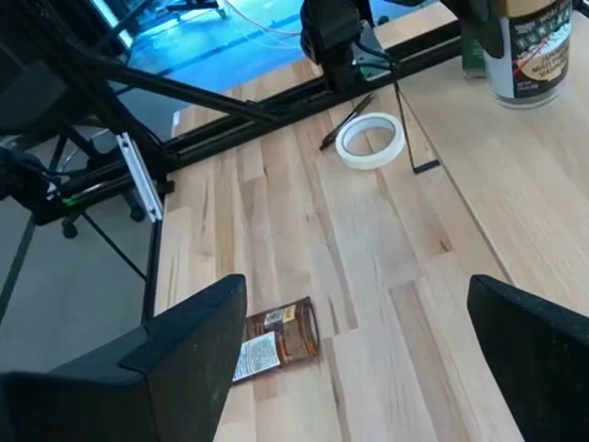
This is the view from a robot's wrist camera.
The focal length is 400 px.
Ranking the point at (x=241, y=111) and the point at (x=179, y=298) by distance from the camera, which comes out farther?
the point at (x=241, y=111)

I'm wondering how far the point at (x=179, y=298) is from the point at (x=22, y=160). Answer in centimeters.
43.3 centimetres

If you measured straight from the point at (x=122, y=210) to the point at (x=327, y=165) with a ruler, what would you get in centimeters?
167.9 centimetres

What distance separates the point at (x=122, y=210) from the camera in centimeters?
202.6 centimetres

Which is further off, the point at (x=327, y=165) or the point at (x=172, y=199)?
the point at (x=172, y=199)

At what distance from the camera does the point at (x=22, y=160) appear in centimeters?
74.5 centimetres

